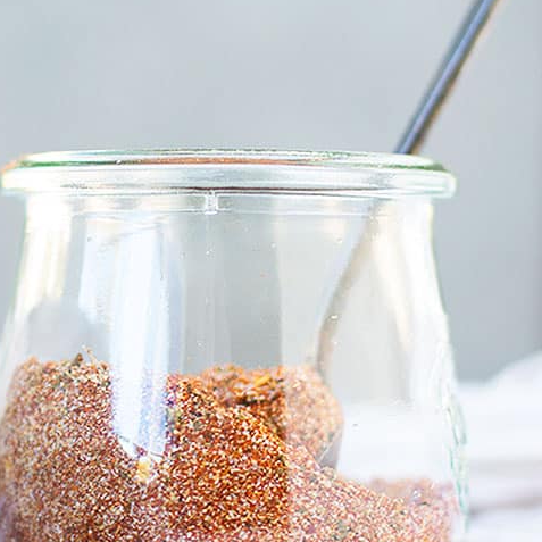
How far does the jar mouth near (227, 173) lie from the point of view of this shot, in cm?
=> 30.9 centimeters.
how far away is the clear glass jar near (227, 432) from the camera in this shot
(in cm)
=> 30.5 centimeters.
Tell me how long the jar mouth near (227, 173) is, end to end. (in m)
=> 0.066 meters.
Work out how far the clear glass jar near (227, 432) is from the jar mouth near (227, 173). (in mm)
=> 37 millimeters.
